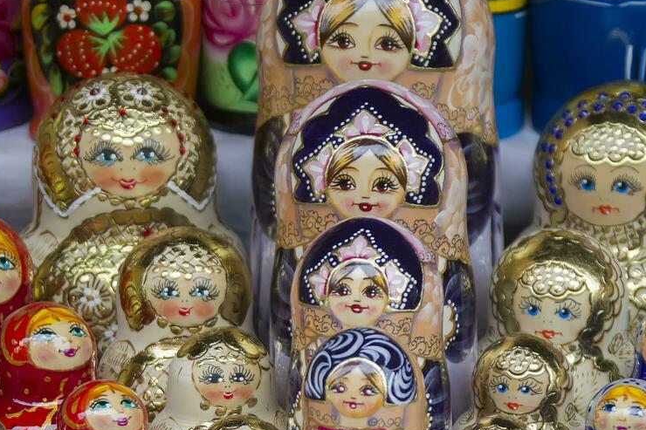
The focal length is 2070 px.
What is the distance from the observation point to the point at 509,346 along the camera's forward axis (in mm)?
2721

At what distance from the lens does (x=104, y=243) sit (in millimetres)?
3049

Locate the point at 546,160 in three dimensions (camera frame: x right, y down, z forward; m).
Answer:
(0.33, -0.08, 3.06)

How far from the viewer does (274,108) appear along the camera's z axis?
2.96m

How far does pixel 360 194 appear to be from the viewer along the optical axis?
8.89ft

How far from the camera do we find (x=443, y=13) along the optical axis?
2.85 metres

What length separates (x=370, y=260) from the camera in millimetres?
2567

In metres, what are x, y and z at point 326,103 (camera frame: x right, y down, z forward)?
(0.01, -0.15, 2.77)

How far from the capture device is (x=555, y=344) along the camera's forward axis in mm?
2843

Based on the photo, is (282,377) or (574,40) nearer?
(282,377)

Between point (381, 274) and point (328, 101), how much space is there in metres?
0.31

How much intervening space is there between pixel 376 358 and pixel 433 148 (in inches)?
15.3

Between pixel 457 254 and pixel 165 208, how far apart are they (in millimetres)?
518

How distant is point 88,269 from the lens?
3.03 m

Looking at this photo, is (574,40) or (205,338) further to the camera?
(574,40)

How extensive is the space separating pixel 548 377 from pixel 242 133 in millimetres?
942

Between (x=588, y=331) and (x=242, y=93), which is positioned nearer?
(x=588, y=331)

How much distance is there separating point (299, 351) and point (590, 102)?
672mm

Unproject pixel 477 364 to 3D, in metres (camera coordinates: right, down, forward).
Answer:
(0.21, 0.20, 2.75)

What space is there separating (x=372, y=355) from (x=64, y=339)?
50 centimetres

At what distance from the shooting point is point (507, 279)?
9.41 feet
